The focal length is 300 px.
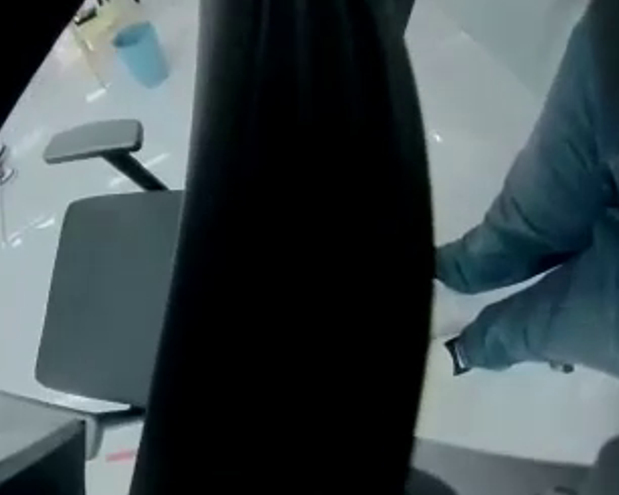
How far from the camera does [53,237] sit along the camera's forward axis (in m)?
1.09

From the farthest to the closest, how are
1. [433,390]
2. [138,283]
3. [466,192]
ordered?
[466,192], [433,390], [138,283]

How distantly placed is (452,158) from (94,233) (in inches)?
55.08

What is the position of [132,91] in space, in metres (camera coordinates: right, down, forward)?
(-0.936, -0.938, 1.457)

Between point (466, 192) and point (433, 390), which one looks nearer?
point (433, 390)

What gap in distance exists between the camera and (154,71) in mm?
1415

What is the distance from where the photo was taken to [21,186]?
1.18 meters

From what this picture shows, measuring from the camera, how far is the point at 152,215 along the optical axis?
0.58m

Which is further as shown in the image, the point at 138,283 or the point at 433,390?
the point at 433,390

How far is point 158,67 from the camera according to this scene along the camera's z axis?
141.8 cm

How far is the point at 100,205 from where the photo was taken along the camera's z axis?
0.57 m

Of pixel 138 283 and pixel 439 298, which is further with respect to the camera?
pixel 439 298

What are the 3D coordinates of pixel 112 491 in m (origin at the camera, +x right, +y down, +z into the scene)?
(-0.639, 0.923, 0.756)

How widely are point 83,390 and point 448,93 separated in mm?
1894

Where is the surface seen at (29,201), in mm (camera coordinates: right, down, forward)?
(-1437, -291, 1152)

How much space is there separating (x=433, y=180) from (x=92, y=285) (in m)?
1.29

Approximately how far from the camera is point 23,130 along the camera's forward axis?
1.34 metres

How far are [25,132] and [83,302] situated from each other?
1800mm

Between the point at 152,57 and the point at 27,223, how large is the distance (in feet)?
3.71

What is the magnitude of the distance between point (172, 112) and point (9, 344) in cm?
143.9

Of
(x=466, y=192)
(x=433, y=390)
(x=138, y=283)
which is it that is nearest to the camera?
(x=138, y=283)

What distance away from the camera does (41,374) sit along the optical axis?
1.354 ft

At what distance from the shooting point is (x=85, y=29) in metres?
1.46
